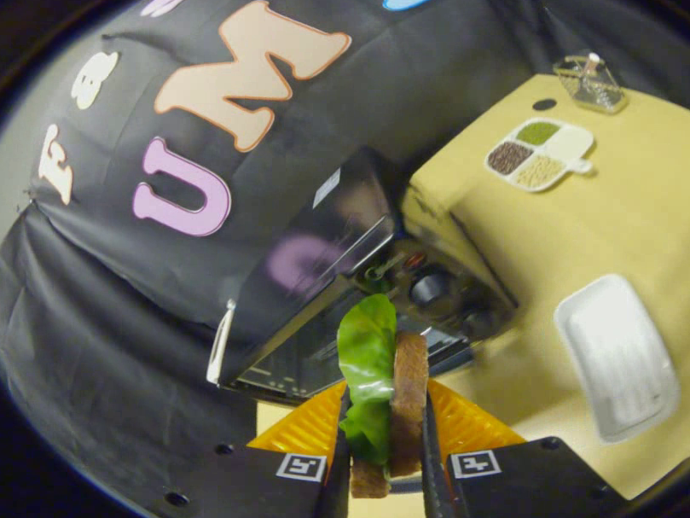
Estimate the distance between the camera and the surface at (443, 326). Use centimetres. Just the number.

21.3

Estimate the distance between the camera and the surface at (177, 244). Use centimetres. Just the number.

72.4

Estimate the distance between the camera and the surface at (365, 357). Use centimetres. Just the number.

11.1

